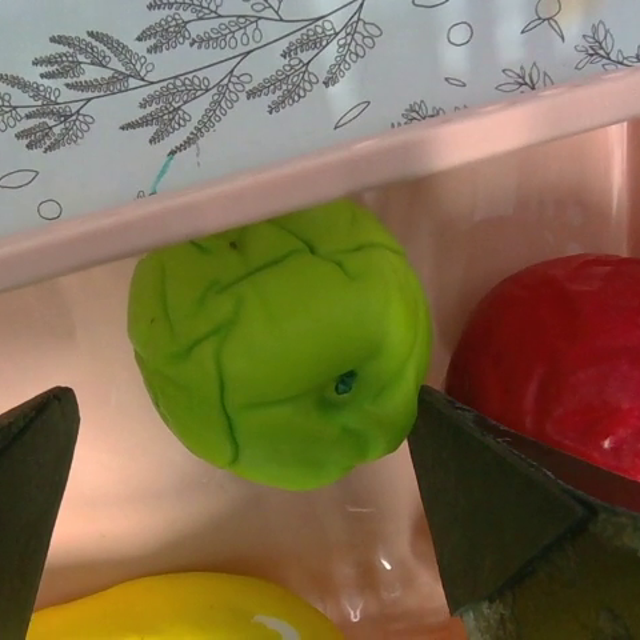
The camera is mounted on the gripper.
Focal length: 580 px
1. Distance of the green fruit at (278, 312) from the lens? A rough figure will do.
Looks like 106 millimetres.
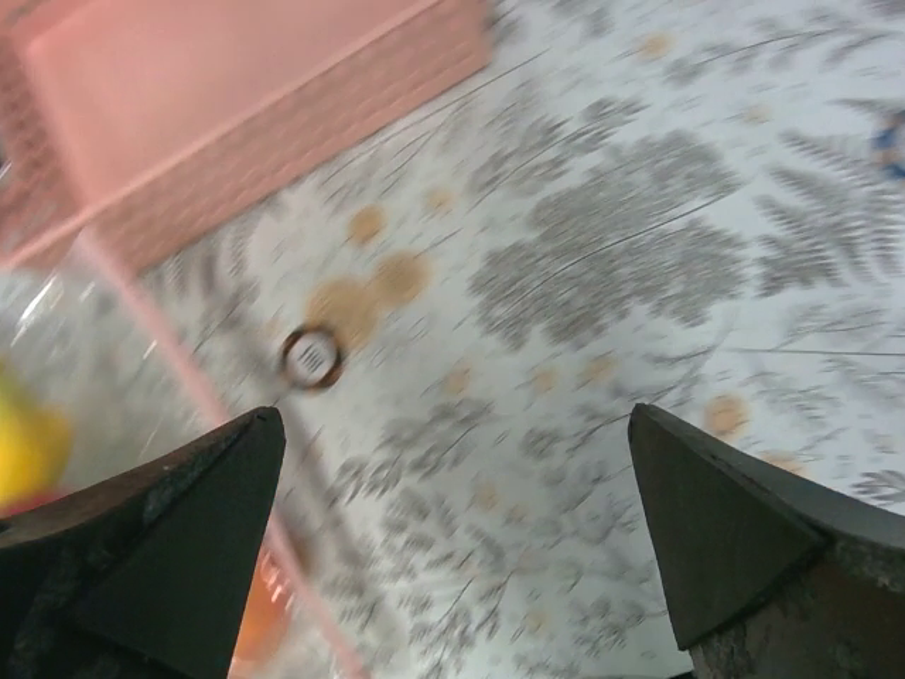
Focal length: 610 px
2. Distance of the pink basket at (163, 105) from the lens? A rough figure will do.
Looks like 390 millimetres.
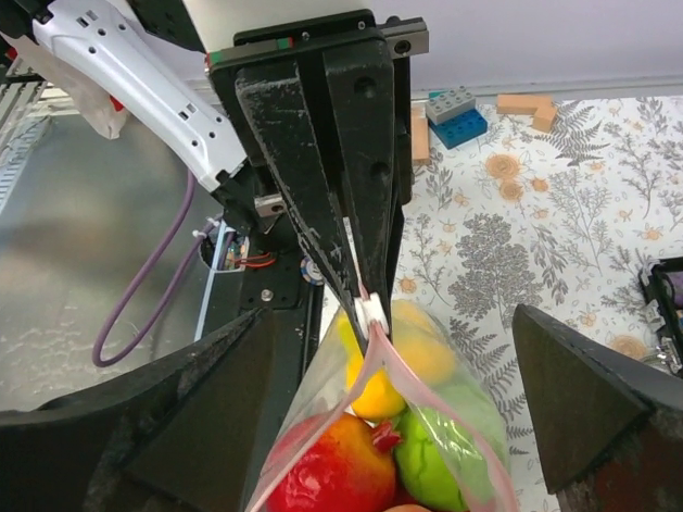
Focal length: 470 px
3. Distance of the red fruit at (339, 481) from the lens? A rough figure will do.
Looks like 245 millimetres.
